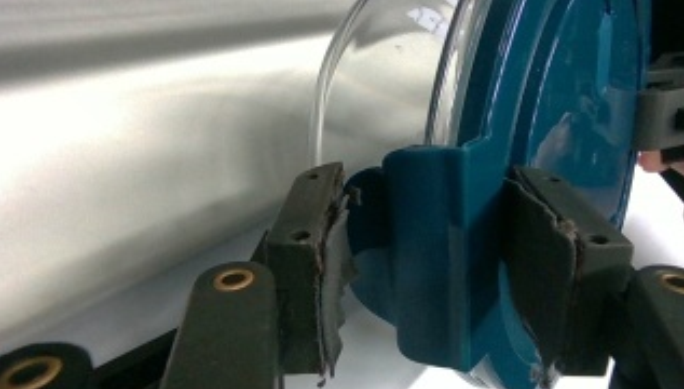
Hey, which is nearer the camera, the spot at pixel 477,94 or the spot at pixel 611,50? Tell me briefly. Looks like the spot at pixel 477,94.
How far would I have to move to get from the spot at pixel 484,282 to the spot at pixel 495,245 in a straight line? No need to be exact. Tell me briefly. Around 8 mm.
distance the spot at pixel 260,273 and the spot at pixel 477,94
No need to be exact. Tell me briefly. 54 mm or so.
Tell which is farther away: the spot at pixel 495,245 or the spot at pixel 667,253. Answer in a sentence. The spot at pixel 667,253 is more distant.
